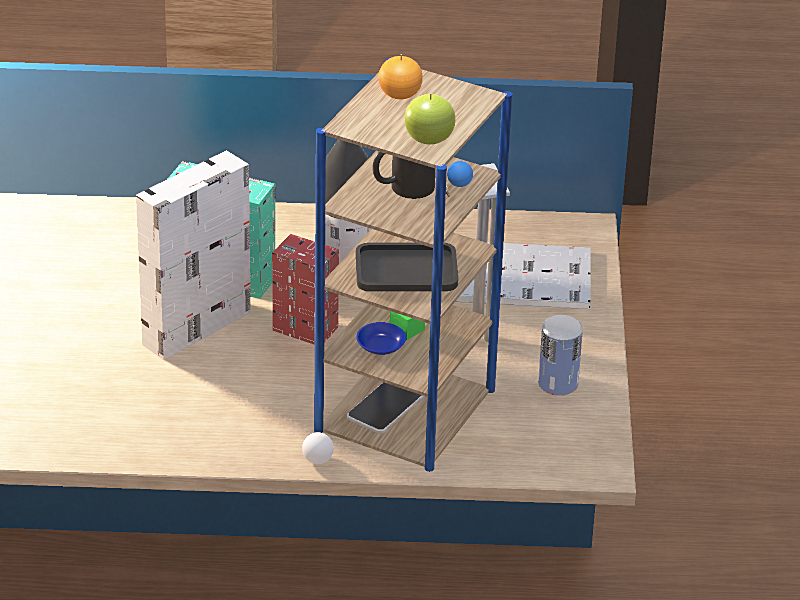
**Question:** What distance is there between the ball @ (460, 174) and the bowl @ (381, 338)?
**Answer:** 1.1 feet

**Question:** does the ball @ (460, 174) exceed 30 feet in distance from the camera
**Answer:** No

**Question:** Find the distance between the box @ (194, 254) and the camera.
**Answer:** 14.2 feet

